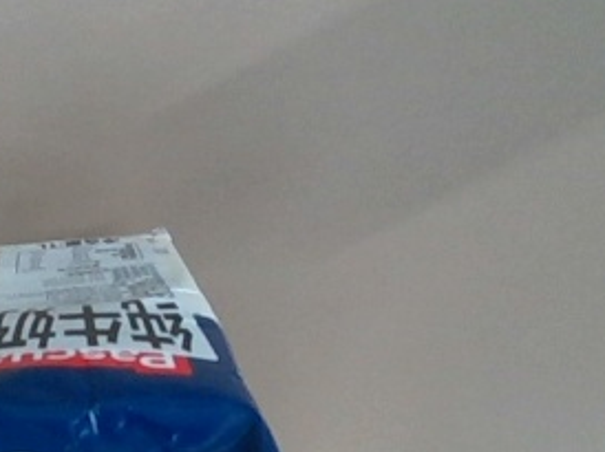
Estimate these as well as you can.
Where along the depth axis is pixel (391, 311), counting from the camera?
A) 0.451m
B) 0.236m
A
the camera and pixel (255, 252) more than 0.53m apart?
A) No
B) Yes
A
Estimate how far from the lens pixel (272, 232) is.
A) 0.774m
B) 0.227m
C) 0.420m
C
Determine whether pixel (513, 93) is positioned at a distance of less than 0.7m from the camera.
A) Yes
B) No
A
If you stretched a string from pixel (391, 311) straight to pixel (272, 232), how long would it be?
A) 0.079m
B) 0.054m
A
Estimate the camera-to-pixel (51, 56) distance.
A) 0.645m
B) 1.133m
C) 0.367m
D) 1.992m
C
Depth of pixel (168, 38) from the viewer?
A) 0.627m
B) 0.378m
B
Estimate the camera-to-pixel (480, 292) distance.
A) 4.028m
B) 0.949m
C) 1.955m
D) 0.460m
D
